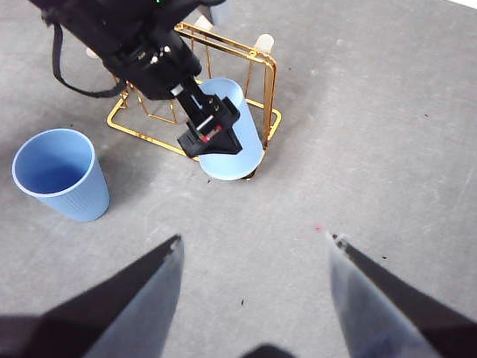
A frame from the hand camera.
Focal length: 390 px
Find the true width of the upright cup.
around 10.9 cm
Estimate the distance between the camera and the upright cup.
around 48.0 cm
